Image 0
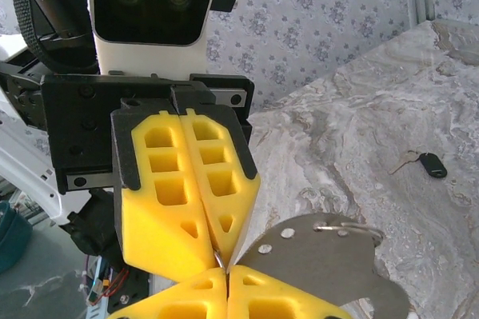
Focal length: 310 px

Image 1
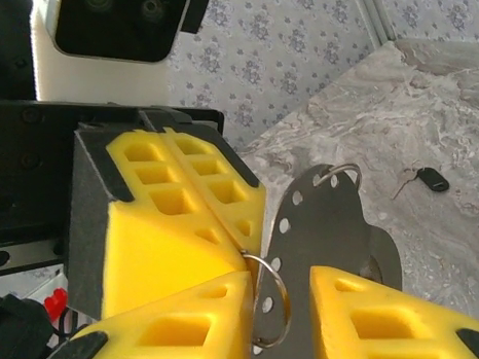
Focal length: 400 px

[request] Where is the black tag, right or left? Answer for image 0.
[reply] right
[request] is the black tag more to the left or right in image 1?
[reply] right
